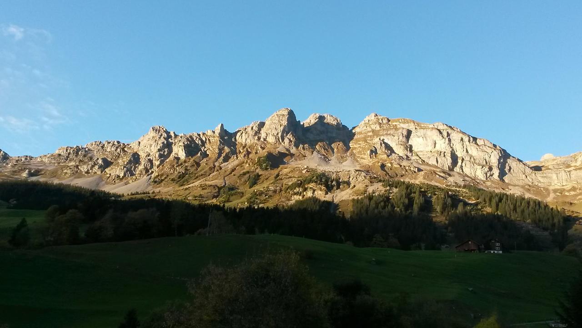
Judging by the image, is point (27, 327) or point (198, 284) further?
point (27, 327)

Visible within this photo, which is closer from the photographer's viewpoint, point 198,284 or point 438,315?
point 198,284

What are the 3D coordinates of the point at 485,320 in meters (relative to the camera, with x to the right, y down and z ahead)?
(23.61, 18.92, 49.56)

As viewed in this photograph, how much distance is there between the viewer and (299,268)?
33.1 meters

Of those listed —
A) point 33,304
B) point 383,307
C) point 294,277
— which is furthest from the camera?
point 33,304

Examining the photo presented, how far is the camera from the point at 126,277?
3046 inches

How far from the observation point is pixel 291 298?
30.1 meters

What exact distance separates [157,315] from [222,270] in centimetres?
1970

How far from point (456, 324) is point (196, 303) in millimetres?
42408

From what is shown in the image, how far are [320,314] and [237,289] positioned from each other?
6768 millimetres

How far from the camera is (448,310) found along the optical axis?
66.4m

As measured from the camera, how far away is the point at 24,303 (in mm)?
59562

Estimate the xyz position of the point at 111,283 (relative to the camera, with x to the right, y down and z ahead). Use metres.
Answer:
(-32.53, 21.65, 74.00)

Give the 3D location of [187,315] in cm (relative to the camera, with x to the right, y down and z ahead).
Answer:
(-774, 1135, 3053)

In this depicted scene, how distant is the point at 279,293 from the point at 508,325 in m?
47.0

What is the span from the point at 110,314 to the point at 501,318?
59455 millimetres

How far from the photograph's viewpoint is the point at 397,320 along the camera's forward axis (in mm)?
47281

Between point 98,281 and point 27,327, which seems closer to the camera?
point 27,327

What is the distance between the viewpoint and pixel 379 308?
46.3 m

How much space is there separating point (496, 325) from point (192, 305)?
3427 centimetres

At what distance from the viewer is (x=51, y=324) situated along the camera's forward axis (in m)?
52.7

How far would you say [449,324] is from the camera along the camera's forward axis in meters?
52.9

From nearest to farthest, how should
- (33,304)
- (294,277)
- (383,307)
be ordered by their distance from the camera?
1. (294,277)
2. (383,307)
3. (33,304)
